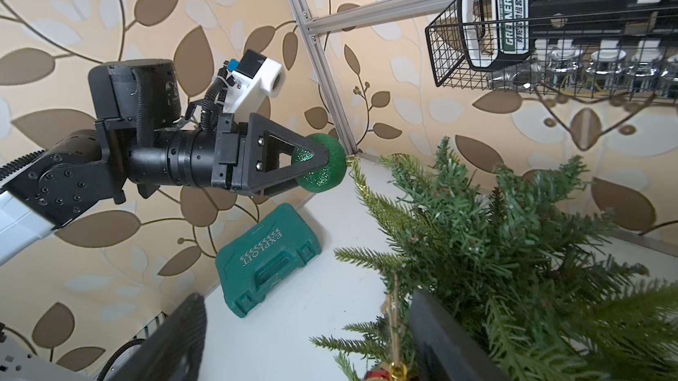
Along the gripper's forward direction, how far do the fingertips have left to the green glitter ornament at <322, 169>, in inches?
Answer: 6.5 inches
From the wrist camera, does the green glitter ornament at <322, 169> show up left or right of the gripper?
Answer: right
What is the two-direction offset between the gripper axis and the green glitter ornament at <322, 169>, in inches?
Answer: 0.7 inches to the right and 1.7 inches down
